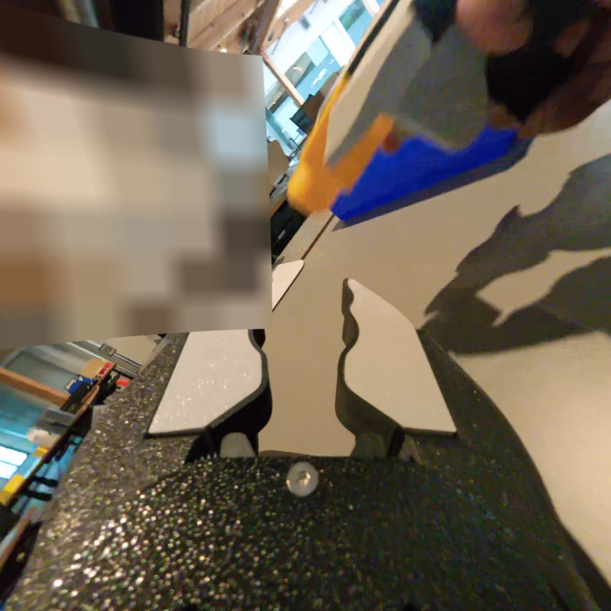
In terms of distance to the camera, which is greater: the desk seen at x=529, y=413 or the spot at pixel x=100, y=368? Reply in plain English.
=> The spot at pixel x=100, y=368 is farther.
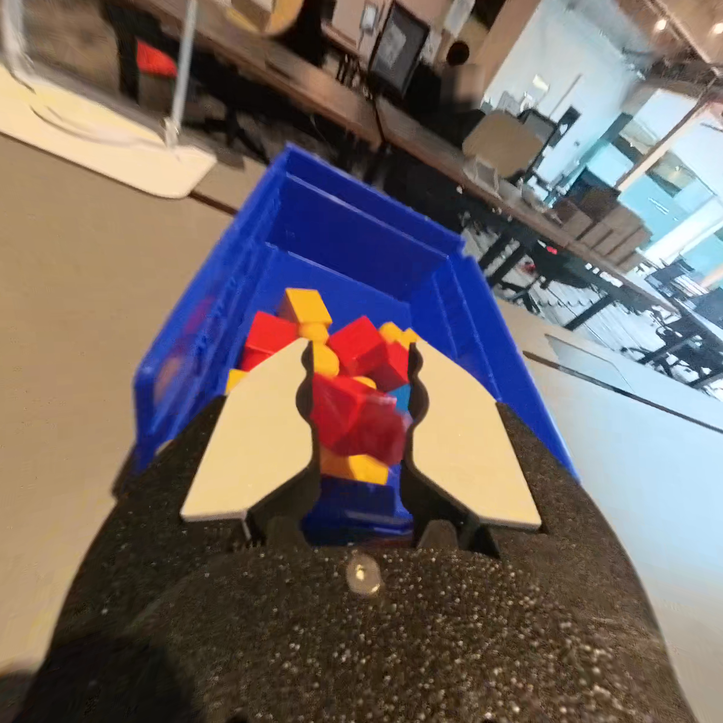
In terms of distance to the camera, which is greater: the red block seen at x=352, y=418 or the blue bin seen at x=352, y=242? Reply in plain English.
=> The blue bin is farther.
